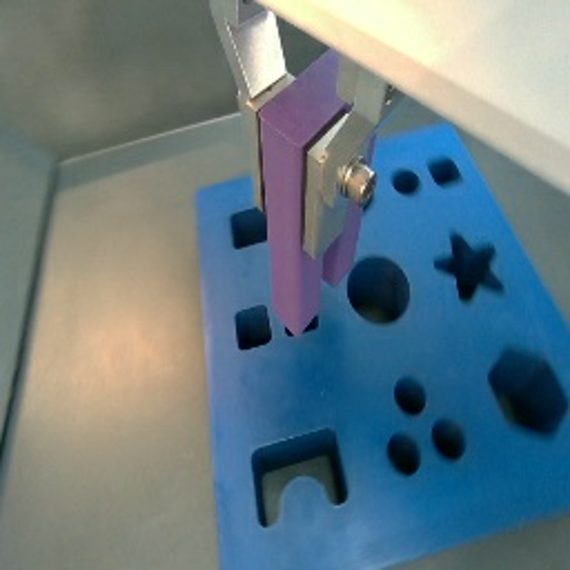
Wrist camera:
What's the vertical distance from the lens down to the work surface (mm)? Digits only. 253
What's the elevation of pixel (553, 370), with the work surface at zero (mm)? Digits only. 49
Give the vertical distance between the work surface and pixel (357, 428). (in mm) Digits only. 48
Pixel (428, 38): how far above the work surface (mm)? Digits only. 215
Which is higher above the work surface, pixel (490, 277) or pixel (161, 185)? pixel (490, 277)
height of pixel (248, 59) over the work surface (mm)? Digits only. 185
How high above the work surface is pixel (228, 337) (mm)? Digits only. 48
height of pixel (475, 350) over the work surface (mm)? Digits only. 49
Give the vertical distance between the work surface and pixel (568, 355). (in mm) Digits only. 48
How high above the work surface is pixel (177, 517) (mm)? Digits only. 0
